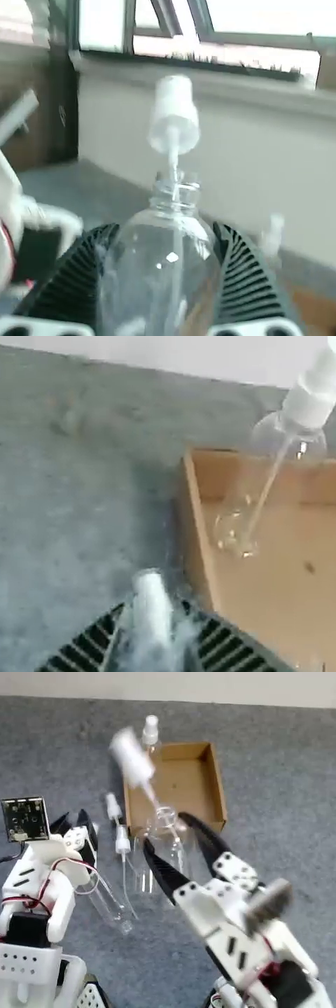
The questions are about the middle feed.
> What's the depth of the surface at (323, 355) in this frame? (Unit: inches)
9.8 in
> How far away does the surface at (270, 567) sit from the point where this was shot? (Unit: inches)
13.1 in
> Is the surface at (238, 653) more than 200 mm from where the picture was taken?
No
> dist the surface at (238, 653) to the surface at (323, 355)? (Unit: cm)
18.5 cm
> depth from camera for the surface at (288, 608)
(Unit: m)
0.313 m
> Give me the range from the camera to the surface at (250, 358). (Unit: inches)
17.7 in
